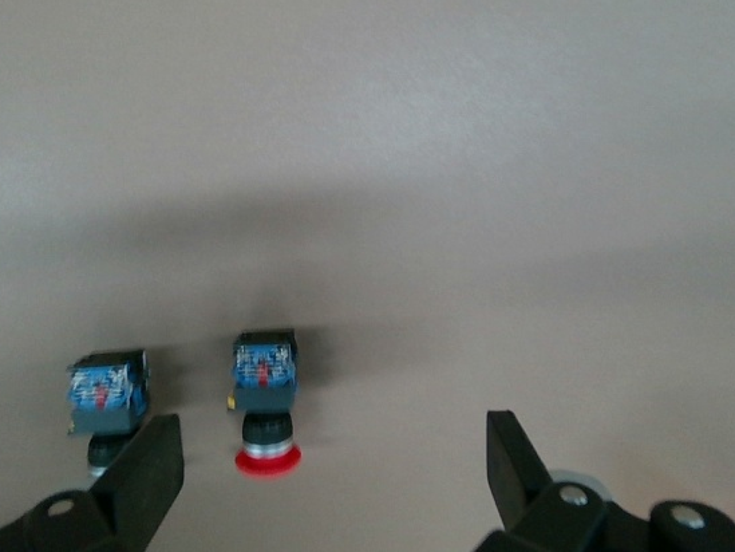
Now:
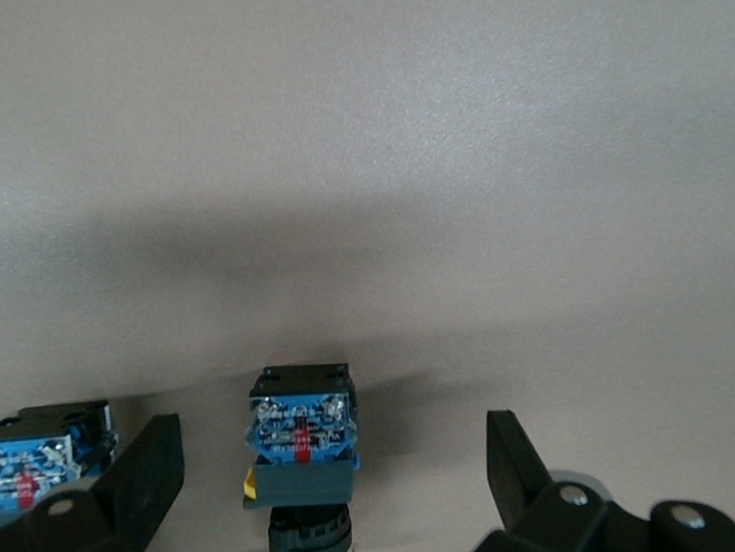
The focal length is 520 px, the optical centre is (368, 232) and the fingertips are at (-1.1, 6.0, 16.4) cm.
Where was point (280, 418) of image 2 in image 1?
[250, 359]
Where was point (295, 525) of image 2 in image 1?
[257, 422]
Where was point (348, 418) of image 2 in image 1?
[290, 361]
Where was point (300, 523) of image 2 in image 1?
[261, 420]
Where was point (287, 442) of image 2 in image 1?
[253, 375]
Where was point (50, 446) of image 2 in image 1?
[115, 371]
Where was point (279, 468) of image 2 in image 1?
[248, 390]
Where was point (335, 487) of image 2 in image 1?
[281, 403]
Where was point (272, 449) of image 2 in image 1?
[245, 379]
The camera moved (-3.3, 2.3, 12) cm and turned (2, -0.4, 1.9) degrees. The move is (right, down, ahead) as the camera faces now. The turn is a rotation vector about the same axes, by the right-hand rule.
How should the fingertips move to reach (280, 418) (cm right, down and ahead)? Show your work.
Match in image 1: (250, 359)
Lens distortion: small
With the camera's turn undone = (250, 359) rotated by (-2, 0.4, -1.9) degrees = (257, 382)
Disparity in y = 382 − 418 = -36 px
Pixels from centre = 382 − 232 = 150 px
Depth = (focal length × move down − pixels from centre × move ahead) / disparity = (520 × 2.3 − 150 × 12) / (-36) = (1196 − 1800) / (-36) = -604 / (-36) = 16.8 cm
Right of the camera = (x − centre x) × depth / focal length = (280 − 368) × 16.8 / 520 = -2.8 cm
Down from the camera = (y − centre y) × depth / focal length = (418 − 232) × 16.8 / 520 = 6.0 cm
From the fingertips = (right, down, depth) − fingertips = (-2.8, 6.0, 16.8) − (-1.1, 6.0, 16.4) = (-1.7, 0.0, 0.4) cm
Would the fingertips close on that exact spot? yes
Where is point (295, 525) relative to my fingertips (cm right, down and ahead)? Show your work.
Match in image 1: (257, 422)
Lens distortion: small
With the camera's turn undone = (257, 422) rotated by (-2, 0.4, -1.9) degrees = (266, 446)
Disparity in y = 446 − 525 = -79 px
Pixels from centre = 446 − 232 = 214 px
Depth = (focal length × move down − pixels from centre × move ahead) / disparity = (520 × 2.3 − 214 × 12) / (-79) = (1196 − 2568) / (-79) = -1372 / (-79) = 17.4 cm
Right of the camera ≈ -2.5 cm
Down from the camera ≈ 10.0 cm
From the fingertips = (right, down, depth) − fingertips = (-2.5, 10.0, 17.4) − (-1.1, 6.0, 16.4) = (-1.4, 4.0, 1.0) cm
Would the fingertips close on that exact spot? no
